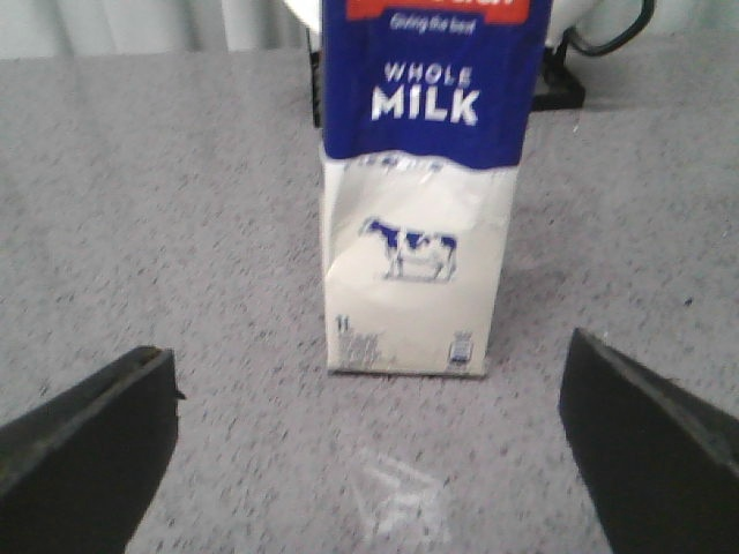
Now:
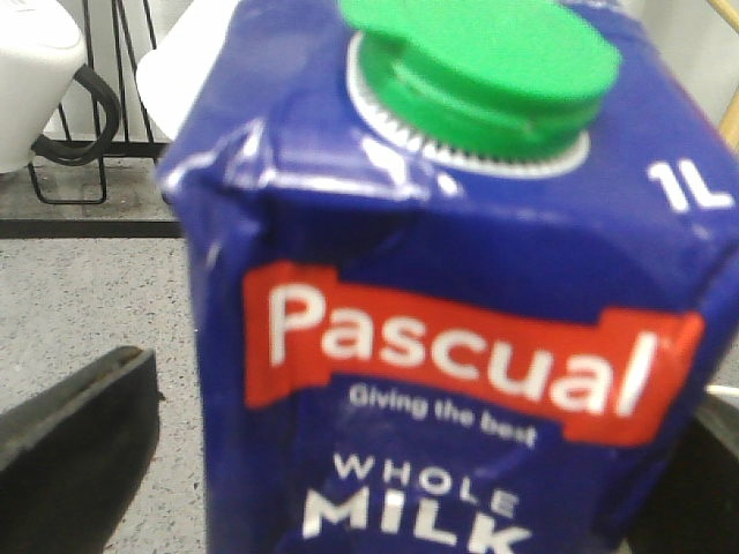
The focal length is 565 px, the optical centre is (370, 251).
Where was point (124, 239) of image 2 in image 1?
hidden
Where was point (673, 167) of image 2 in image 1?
out of view
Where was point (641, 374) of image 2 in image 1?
out of view
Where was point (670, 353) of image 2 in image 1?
out of view
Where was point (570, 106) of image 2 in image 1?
out of view
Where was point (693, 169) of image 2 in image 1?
out of view
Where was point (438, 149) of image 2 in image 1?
out of view
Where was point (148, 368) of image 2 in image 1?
on the gripper
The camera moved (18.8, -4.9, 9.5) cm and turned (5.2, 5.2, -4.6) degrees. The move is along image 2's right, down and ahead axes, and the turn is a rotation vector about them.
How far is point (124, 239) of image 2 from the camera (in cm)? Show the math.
Same point in image 1: hidden, so can't triangulate
Depth by eye ~ 38.1 cm
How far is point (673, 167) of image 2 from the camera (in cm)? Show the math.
Same point in image 1: out of view, so can't triangulate
Depth by eye ~ 6.7 cm
